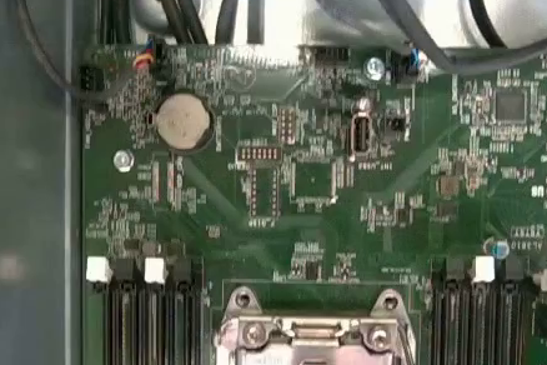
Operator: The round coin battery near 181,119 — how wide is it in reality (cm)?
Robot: 2.0 cm.
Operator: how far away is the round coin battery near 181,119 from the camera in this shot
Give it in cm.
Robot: 18.2 cm.
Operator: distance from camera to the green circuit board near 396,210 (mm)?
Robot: 187 mm.
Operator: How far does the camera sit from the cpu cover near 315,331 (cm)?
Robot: 18.4 cm.
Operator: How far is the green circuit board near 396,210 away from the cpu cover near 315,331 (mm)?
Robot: 55 mm.
